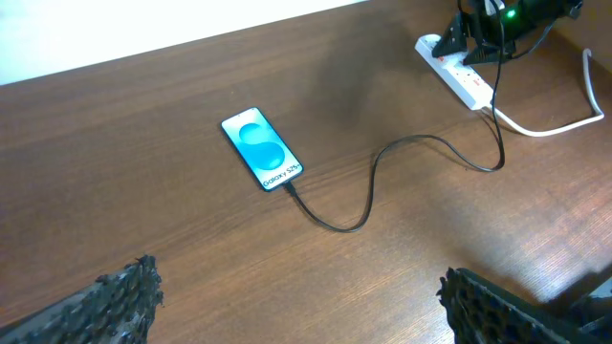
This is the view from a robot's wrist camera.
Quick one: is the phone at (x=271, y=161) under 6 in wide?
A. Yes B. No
A
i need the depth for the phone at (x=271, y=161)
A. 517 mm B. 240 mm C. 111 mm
A
